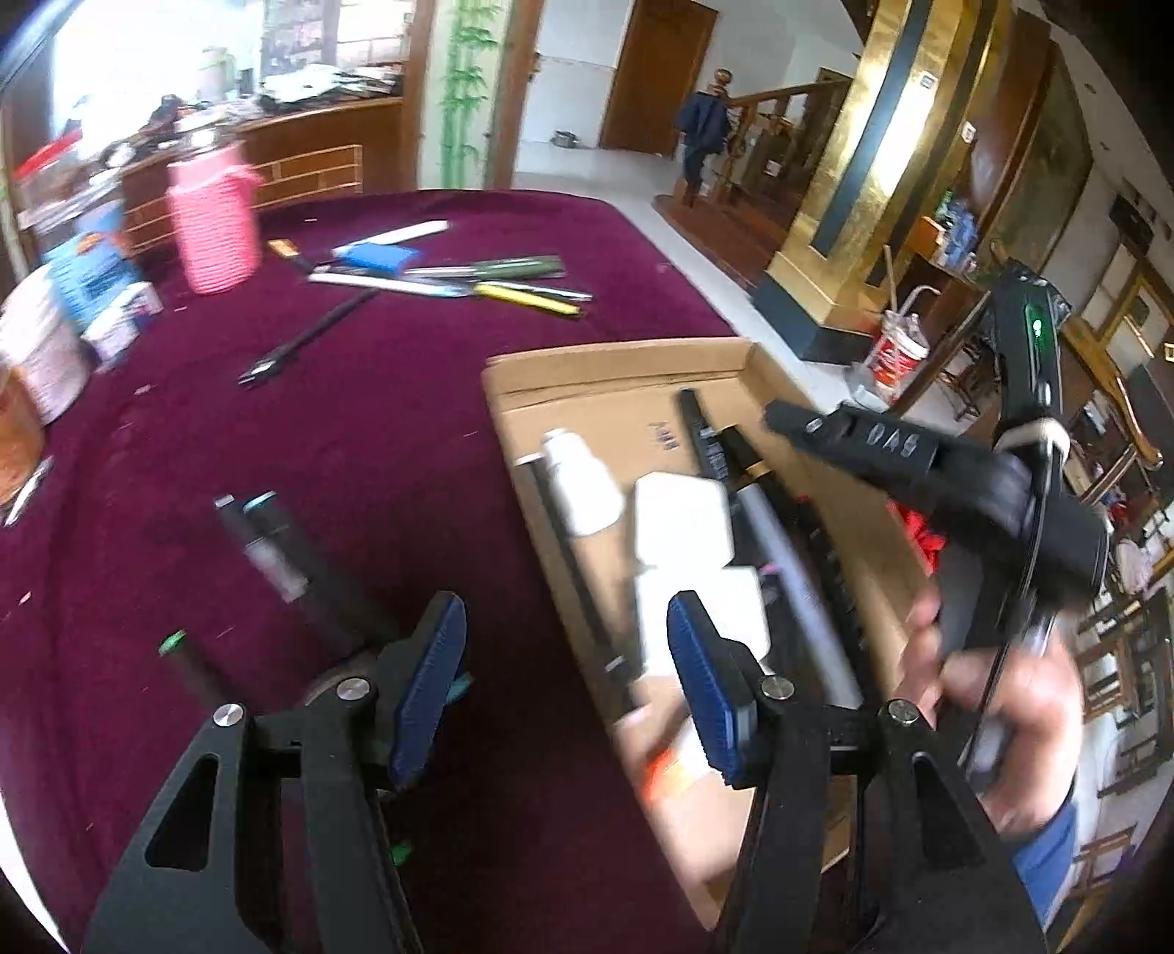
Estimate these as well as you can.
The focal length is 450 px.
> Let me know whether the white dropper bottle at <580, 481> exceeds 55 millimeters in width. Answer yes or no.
No
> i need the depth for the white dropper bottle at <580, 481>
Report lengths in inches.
Roughly 8.9 inches
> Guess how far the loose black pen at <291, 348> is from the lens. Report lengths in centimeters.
Roughly 27.9 centimeters
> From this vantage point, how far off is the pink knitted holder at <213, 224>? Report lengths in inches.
Roughly 10.2 inches
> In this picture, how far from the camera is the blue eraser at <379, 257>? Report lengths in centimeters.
Roughly 35.2 centimeters
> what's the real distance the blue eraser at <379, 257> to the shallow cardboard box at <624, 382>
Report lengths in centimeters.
Roughly 25.6 centimeters
